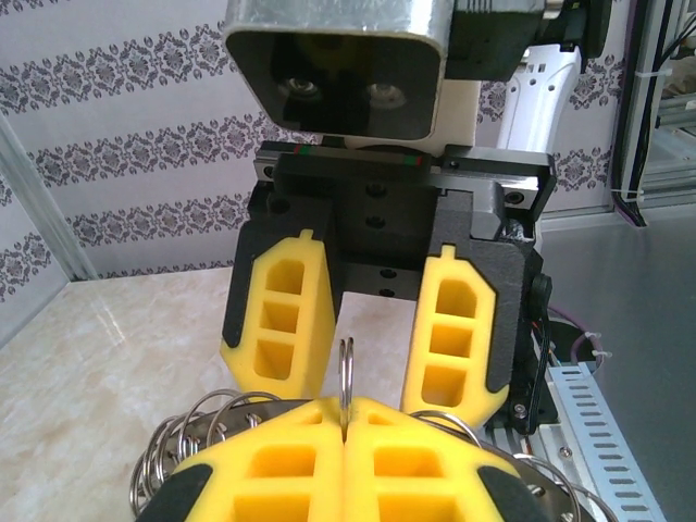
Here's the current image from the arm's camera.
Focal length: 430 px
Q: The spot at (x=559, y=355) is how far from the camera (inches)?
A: Its depth is about 18.7 inches.
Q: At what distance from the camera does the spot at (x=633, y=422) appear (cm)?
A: Roughly 38.7 centimetres from the viewpoint.
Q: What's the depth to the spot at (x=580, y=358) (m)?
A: Looks like 0.459 metres.
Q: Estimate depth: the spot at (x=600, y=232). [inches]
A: About 25.4 inches from the camera.
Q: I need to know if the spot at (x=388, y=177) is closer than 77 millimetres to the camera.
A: No
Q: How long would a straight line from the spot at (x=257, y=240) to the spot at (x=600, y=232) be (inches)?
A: Just about 26.2 inches.
